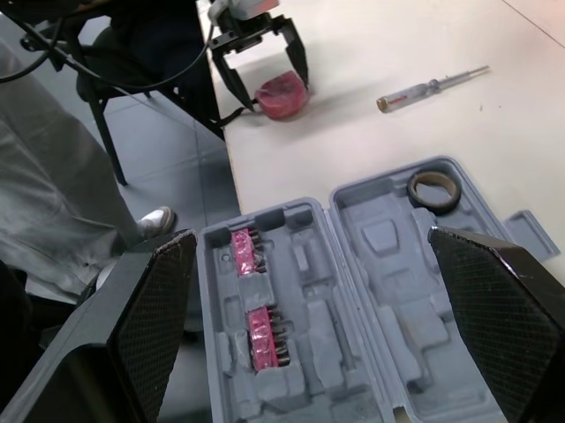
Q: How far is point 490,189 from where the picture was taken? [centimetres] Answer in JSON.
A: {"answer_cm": 31.1}
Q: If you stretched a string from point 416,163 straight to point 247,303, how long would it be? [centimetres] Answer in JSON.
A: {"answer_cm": 19.5}
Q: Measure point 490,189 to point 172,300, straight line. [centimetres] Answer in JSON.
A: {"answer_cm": 31.5}
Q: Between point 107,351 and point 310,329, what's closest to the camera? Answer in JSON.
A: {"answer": "point 107,351"}
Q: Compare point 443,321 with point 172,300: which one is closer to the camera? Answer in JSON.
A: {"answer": "point 172,300"}
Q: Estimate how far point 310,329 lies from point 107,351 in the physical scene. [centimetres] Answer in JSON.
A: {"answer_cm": 22.6}
